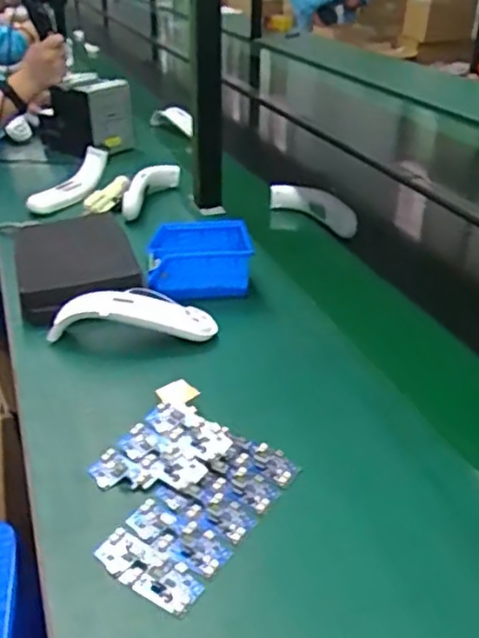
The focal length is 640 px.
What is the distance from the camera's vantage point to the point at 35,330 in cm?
78.7

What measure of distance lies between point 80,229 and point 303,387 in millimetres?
580

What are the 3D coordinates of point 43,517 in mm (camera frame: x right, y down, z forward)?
(-173, 175, 559)

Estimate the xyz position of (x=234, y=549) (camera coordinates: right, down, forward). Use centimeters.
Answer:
(-0.4, 18.6, 51.4)

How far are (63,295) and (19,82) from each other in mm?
801

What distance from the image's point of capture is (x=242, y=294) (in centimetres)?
87.7

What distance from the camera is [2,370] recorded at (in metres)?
1.370

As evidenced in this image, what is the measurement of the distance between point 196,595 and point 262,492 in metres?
0.116

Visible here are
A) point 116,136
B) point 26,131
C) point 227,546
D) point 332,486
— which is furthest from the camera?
point 26,131

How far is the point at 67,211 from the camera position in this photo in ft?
3.795

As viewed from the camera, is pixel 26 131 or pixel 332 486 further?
pixel 26 131

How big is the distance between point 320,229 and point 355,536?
67.2cm

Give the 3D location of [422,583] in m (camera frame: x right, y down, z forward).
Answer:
(0.137, 0.198, 0.480)

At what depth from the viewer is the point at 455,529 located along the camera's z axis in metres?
0.514

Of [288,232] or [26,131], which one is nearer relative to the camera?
[288,232]

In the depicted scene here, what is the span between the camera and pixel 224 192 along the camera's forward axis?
3.861ft

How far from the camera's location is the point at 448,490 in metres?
0.546

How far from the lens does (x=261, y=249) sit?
3.921 ft

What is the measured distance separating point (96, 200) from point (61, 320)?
40.8 centimetres

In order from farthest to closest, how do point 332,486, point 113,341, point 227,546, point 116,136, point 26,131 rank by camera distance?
1. point 26,131
2. point 116,136
3. point 113,341
4. point 332,486
5. point 227,546

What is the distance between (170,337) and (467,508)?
1.296ft

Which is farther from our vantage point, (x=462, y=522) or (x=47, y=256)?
(x=47, y=256)

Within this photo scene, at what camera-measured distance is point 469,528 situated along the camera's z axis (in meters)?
0.512
